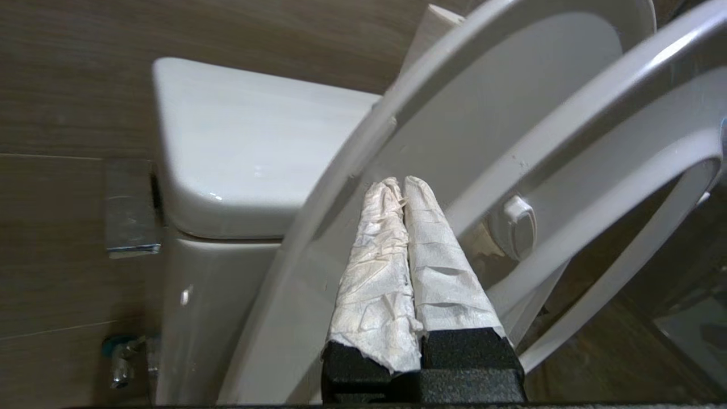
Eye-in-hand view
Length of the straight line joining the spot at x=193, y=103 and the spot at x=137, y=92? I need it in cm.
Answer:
19.2 cm
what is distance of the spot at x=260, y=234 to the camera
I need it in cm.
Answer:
21.1 cm
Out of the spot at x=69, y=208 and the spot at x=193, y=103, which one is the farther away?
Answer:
the spot at x=69, y=208
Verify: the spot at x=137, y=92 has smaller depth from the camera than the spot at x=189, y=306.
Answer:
no
